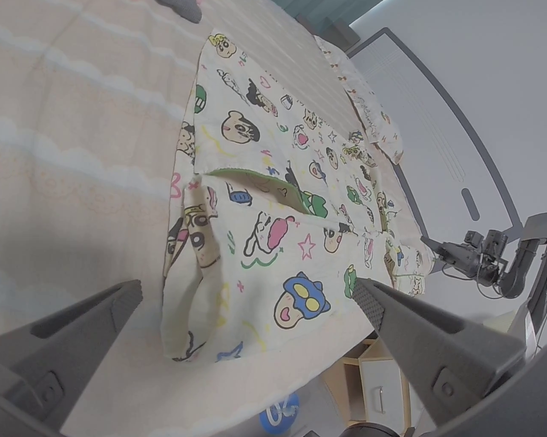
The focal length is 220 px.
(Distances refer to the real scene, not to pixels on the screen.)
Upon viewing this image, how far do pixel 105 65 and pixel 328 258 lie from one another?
0.269m

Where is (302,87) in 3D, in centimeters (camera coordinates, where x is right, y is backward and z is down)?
(7.1, -44.0, -29.1)

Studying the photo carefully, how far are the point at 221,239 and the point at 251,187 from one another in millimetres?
60

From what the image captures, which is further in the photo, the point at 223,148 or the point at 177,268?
the point at 223,148

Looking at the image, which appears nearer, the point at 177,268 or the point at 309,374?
the point at 177,268

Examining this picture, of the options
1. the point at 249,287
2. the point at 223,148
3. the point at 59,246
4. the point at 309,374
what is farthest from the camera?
the point at 309,374

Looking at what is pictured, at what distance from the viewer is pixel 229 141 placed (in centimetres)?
17.4

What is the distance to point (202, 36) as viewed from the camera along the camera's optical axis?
224 millimetres

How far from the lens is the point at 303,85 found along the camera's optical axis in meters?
0.450

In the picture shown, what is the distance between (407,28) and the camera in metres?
1.042

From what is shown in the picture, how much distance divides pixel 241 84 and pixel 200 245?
22.8cm

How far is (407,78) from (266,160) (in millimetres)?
1424

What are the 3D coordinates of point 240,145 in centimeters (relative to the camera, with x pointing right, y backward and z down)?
(-2.7, -17.6, -6.1)

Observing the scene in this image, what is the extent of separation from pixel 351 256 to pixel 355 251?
0.053 ft

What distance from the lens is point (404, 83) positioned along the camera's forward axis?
107.0 centimetres

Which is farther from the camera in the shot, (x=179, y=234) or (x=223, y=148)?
(x=223, y=148)

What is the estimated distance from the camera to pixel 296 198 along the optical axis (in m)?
0.201

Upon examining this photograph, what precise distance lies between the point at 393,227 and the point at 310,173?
323 millimetres

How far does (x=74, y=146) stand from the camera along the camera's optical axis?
0.306 feet

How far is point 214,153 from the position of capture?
16.1cm

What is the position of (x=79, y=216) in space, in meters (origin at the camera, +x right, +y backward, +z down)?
(-0.100, -0.089, 0.004)

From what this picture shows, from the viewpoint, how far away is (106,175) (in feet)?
0.348

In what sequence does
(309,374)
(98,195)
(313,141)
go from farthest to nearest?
(313,141)
(309,374)
(98,195)
